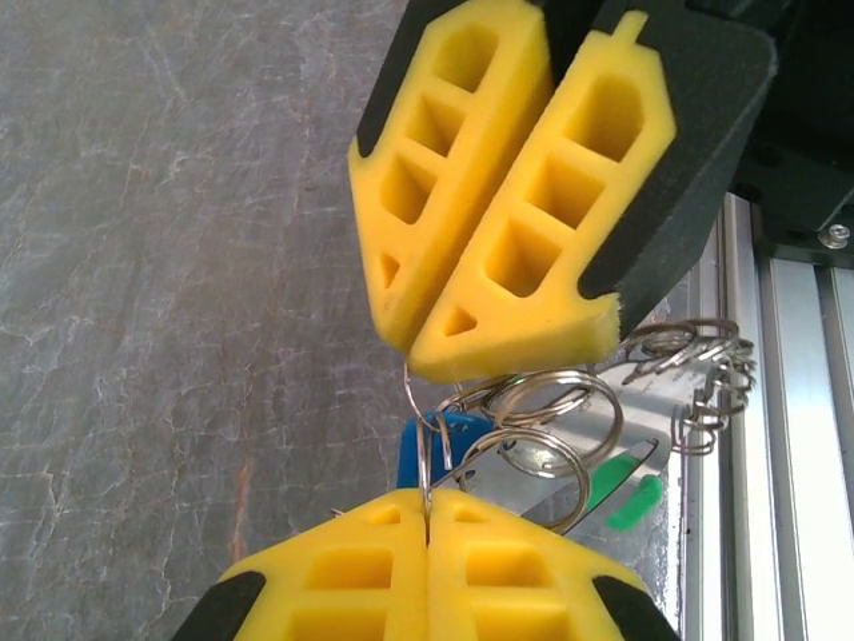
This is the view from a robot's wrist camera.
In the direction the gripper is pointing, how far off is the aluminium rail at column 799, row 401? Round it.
Roughly 14 cm

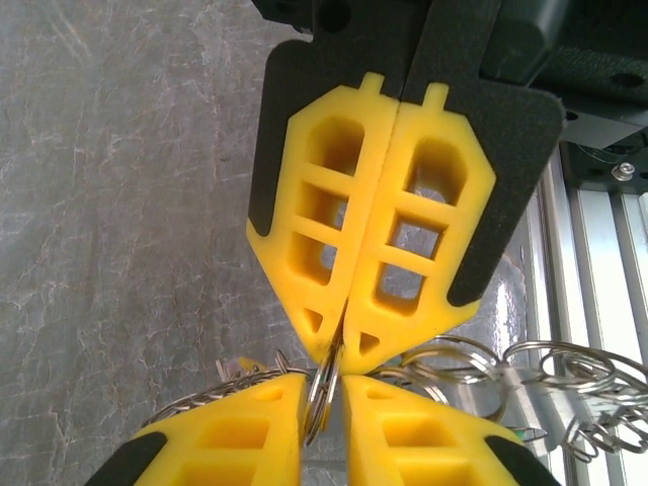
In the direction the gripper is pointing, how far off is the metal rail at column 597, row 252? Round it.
Roughly 17 cm

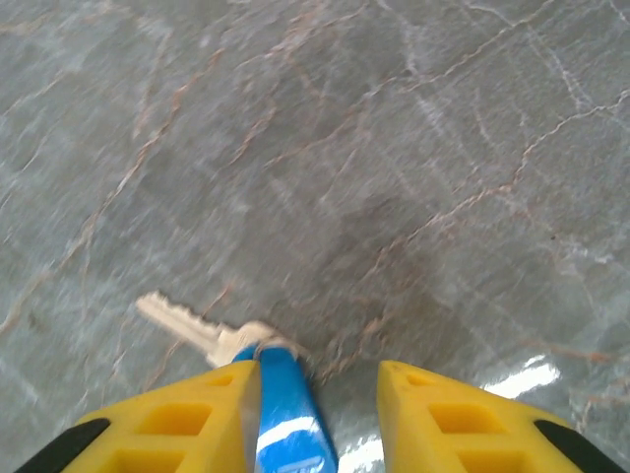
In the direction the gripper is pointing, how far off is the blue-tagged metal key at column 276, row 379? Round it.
Roughly 1 cm

